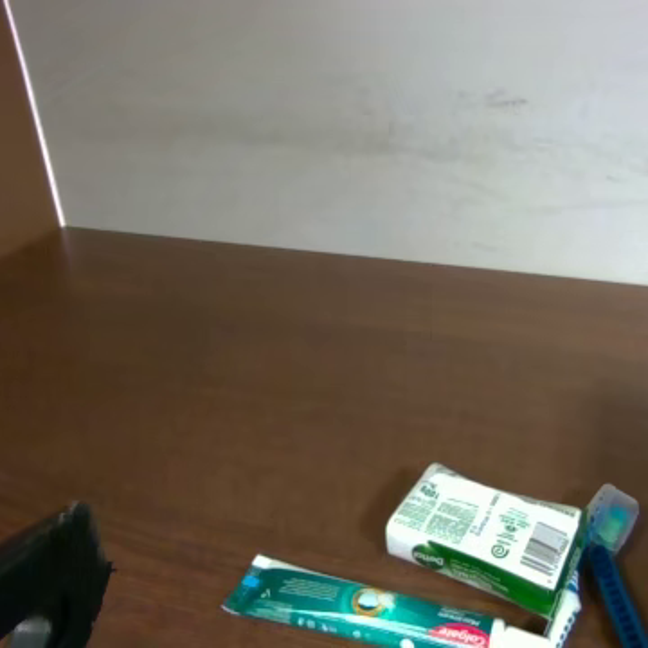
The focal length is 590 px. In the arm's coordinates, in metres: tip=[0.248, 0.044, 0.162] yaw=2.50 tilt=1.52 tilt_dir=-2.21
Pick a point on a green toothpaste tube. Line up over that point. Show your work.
Green toothpaste tube: pixel (287, 594)
Spot straight below the gripper: below the picture
Offset right in the picture ≈ -0.044 m
Offset up in the picture ≈ 0.108 m
Picture right, in the arm's axes = (cos(yaw), sin(yaw)) = (cos(2.50), sin(2.50)) = (-0.801, 0.598)
Picture up, in the arm's axes = (-sin(yaw), cos(yaw)) = (-0.598, -0.801)
Move = offset right * picture right + offset up * picture up = -0.044 * (-0.801, 0.598) + 0.108 * (-0.598, -0.801) = (-0.029, -0.113) m
Goal = tip + move = (0.248, 0.044) + (-0.029, -0.113) = (0.219, -0.069) m
Length of the move = sqrt((-0.029)^2 + (-0.113)^2) = 0.117 m
Lined up before the move (within 0.02 m)? 0.117 >= 0.02, so no
